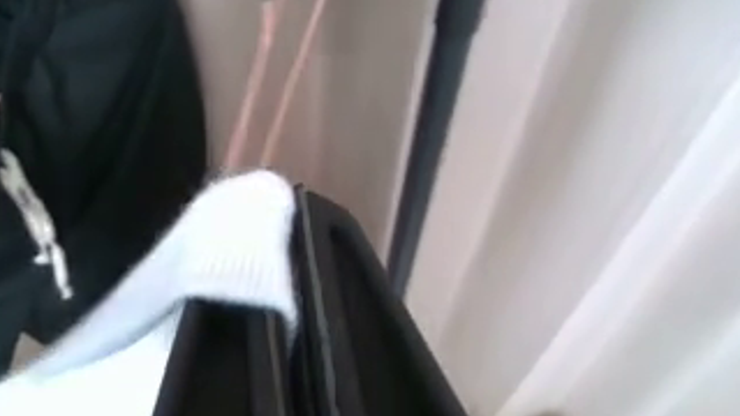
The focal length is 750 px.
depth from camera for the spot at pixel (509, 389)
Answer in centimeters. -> 122.1
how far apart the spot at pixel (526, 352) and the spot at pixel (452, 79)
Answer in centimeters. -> 79.0
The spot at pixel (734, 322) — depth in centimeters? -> 97.9
